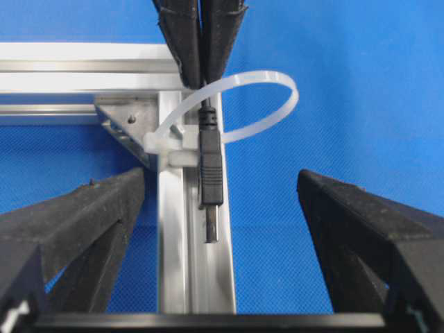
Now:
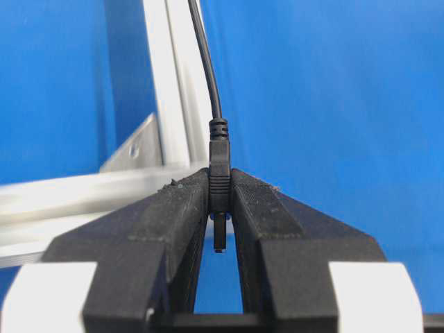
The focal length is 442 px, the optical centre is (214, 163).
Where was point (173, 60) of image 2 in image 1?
out of view
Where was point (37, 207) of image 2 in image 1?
out of view
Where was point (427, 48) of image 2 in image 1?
out of view
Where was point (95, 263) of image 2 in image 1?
out of view
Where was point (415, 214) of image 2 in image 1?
out of view
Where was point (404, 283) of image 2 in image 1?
out of view
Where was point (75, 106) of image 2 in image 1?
out of view
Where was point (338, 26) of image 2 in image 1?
out of view
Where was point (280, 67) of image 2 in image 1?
out of view
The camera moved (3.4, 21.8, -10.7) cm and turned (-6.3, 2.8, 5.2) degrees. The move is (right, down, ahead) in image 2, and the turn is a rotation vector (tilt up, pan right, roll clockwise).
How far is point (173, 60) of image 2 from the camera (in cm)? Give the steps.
Same point in image 1: out of view, so can't triangulate
Depth by eye ≈ 22.6 cm
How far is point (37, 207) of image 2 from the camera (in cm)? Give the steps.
Same point in image 1: out of view, so can't triangulate
Depth by eye ≈ 19.9 cm
